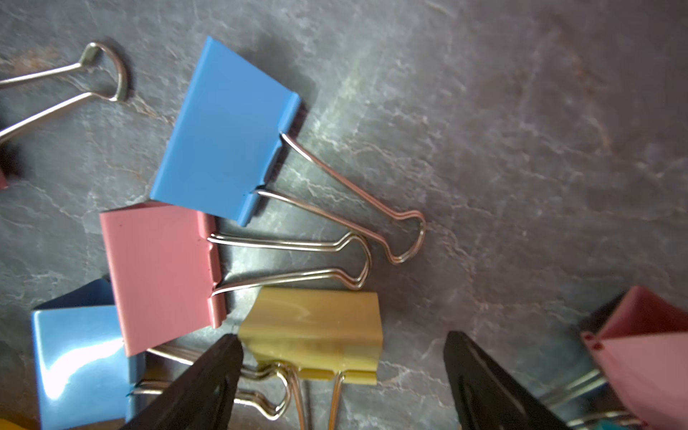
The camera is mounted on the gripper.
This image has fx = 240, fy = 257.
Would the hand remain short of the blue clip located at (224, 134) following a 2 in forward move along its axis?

No

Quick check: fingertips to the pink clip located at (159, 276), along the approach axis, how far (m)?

0.010

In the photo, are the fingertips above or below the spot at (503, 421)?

Above

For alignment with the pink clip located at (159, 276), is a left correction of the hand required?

Yes

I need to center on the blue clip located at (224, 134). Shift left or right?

left

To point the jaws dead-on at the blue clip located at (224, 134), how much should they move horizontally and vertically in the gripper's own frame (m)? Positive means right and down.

-0.041, -0.073

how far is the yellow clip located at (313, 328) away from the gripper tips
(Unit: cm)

1.8

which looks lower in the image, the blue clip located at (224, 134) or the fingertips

The fingertips

